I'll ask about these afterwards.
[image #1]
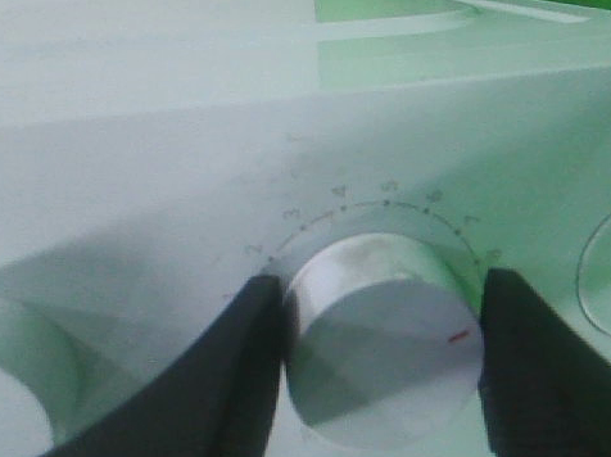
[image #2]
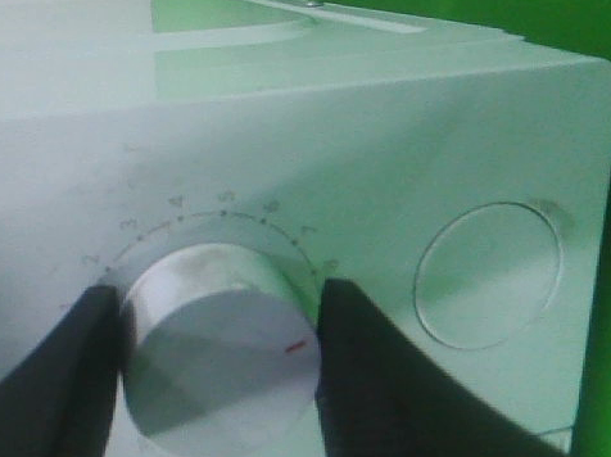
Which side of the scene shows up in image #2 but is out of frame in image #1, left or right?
right
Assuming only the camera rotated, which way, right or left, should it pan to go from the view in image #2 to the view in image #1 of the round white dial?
left
